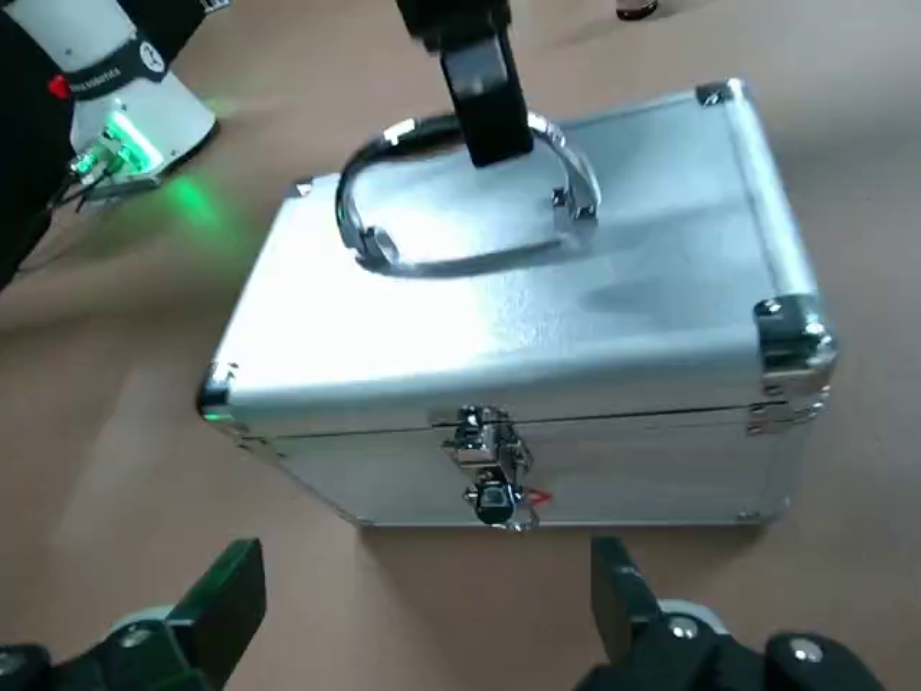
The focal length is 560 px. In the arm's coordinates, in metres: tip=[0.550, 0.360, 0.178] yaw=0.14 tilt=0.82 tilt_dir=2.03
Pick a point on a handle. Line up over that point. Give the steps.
Handle: at (407, 137)
Going straight down, the gripper lands at: (553, 647)
Error right in the picture ≈ -0.004 m
Error up in the picture ≈ 0.154 m
Picture right, in the arm's axes = (cos(yaw), sin(yaw)) = (cos(0.14), sin(0.14)) = (0.990, 0.140)
Picture up, in the arm's axes = (-sin(yaw), cos(yaw)) = (-0.140, 0.990)
Move = error right × picture right + error up × picture up = -0.004 × (0.990, 0.140) + 0.154 × (-0.140, 0.990) = (-0.026, 0.152) m
Goal = tip + move = (0.550, 0.360) + (-0.026, 0.152) = (0.524, 0.512) m
Length of the move = √((-0.026)² + 0.152²) = 0.154 m
Lined up before moving (within 0.02 m)? 0.154 ≥ 0.02, so no
